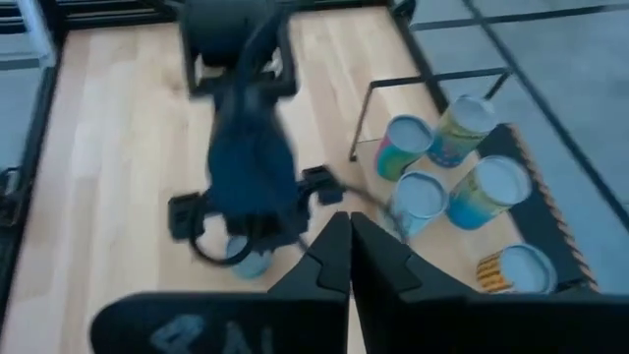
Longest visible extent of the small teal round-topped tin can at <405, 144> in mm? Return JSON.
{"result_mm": 98}
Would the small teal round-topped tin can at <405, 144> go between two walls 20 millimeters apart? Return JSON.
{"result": false}
